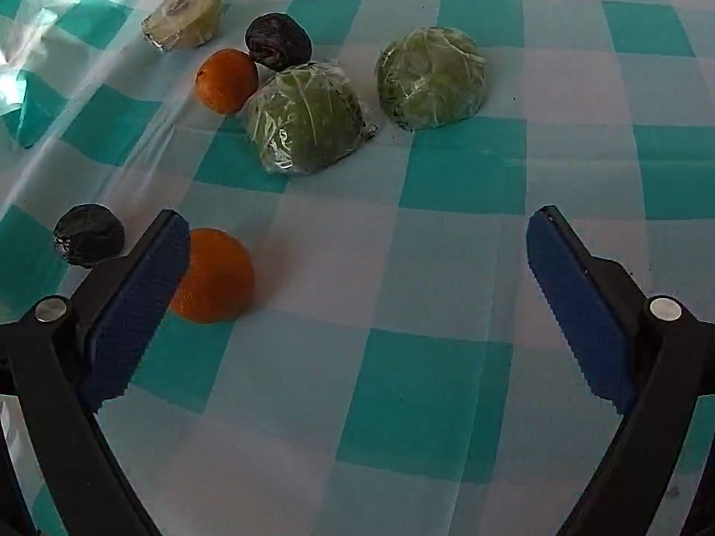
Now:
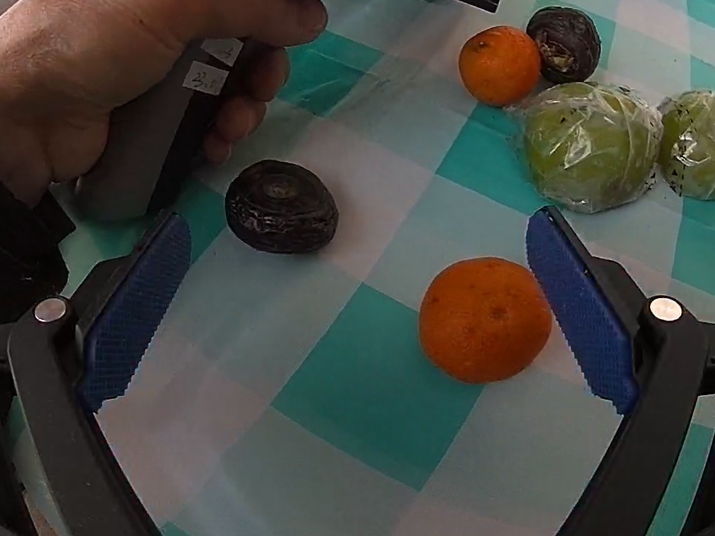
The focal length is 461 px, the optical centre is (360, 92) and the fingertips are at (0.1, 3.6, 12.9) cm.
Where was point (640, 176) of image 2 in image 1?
[337, 129]
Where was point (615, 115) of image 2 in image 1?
[290, 90]
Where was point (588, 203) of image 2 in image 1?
[295, 166]
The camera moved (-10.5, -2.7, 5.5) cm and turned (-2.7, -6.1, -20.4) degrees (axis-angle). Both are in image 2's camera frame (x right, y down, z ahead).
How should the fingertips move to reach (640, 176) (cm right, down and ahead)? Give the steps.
Match in image 1: (337, 129)
Lens distortion: too large to triangulate
Depth by eye ~ 15.9 cm
Right of the camera ~ 11.3 cm
Down from the camera ~ 3.4 cm
From the fingertips = (right, down, depth) - fingertips = (11.3, 3.4, 15.9) - (0.1, 3.6, 12.9) = (11.2, -0.2, 3.0) cm
Between the fingers? no
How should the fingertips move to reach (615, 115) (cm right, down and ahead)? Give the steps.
Match in image 1: (290, 90)
Lens distortion: too large to triangulate
Depth by eye ~ 16.0 cm
Right of the camera ~ 10.0 cm
Down from the camera ~ 0.9 cm
From the fingertips = (right, down, depth) - fingertips = (10.0, 0.9, 16.0) - (0.1, 3.6, 12.9) = (9.9, -2.7, 3.1) cm
Between the fingers? no
